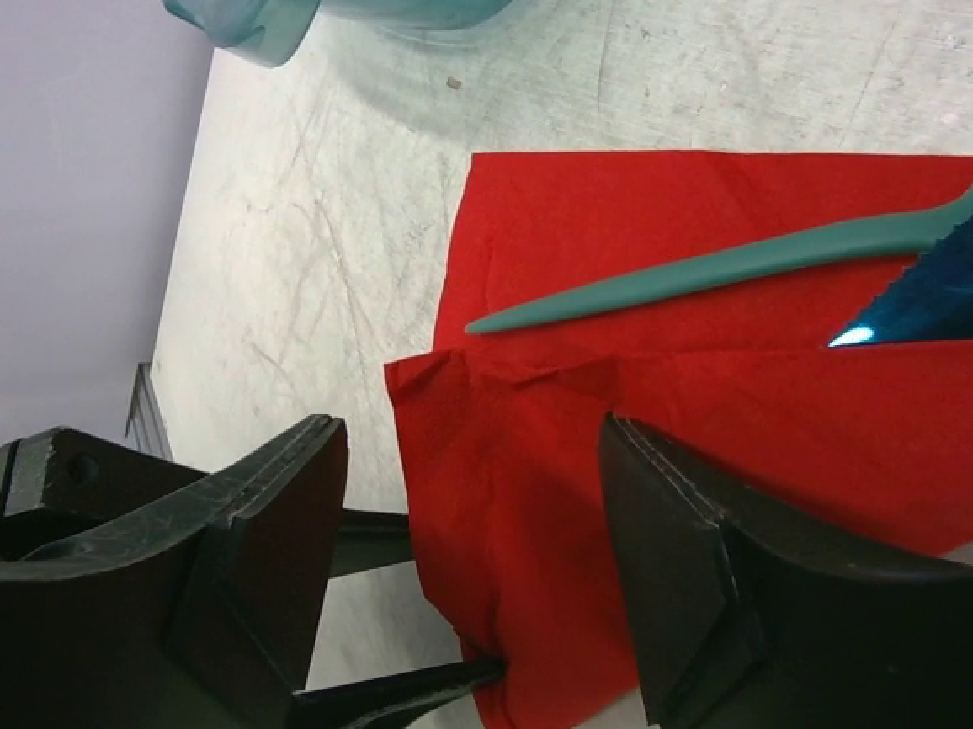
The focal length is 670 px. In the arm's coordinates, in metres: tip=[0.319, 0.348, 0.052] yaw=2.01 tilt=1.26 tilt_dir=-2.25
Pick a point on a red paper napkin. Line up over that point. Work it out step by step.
Red paper napkin: pixel (882, 440)
Going straight down, the gripper lands at: (544, 423)
Error right in the image ≈ 0.074 m
Error up in the image ≈ -0.005 m
Image right, in the arm's axes = (cos(yaw), sin(yaw)) = (cos(2.01), sin(2.01)) = (-0.425, 0.905)
Image up, in the arm's axes = (-sin(yaw), cos(yaw)) = (-0.905, -0.425)
Move = error right · image right + error up · image up = 0.074 · (-0.425, 0.905) + (-0.005) · (-0.905, -0.425) = (-0.027, 0.069) m
Goal = tip + move = (0.319, 0.348) + (-0.027, 0.069) = (0.292, 0.417) m
Distance to move = √((-0.027)² + 0.069²) = 0.074 m
Already lined up (within 0.02 m)? 0.074 ≥ 0.02, so no
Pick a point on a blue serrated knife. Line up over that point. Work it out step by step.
Blue serrated knife: pixel (957, 297)
Going straight down, the gripper lands at: (544, 423)
Error right in the image ≈ 0.086 m
Error up in the image ≈ 0.017 m
Image right, in the arm's axes = (cos(yaw), sin(yaw)) = (cos(2.01), sin(2.01)) = (-0.425, 0.905)
Image up, in the arm's axes = (-sin(yaw), cos(yaw)) = (-0.905, -0.425)
Move = error right · image right + error up · image up = 0.086 · (-0.425, 0.905) + 0.017 · (-0.905, -0.425) = (-0.052, 0.071) m
Goal = tip + move = (0.319, 0.348) + (-0.052, 0.071) = (0.267, 0.419) m
Distance to move = √((-0.052)² + 0.071²) = 0.088 m
Already lined up (within 0.02 m)? 0.088 ≥ 0.02, so no
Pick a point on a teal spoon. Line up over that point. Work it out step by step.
Teal spoon: pixel (889, 234)
Going straight down, the gripper lands at: (544, 423)
Error right in the image ≈ 0.076 m
Error up in the image ≈ 0.032 m
Image right, in the arm's axes = (cos(yaw), sin(yaw)) = (cos(2.01), sin(2.01)) = (-0.425, 0.905)
Image up, in the arm's axes = (-sin(yaw), cos(yaw)) = (-0.905, -0.425)
Move = error right · image right + error up · image up = 0.076 · (-0.425, 0.905) + 0.032 · (-0.905, -0.425) = (-0.061, 0.055) m
Goal = tip + move = (0.319, 0.348) + (-0.061, 0.055) = (0.258, 0.403) m
Distance to move = √((-0.061)² + 0.055²) = 0.082 m
Already lined up (within 0.02 m)? 0.082 ≥ 0.02, so no
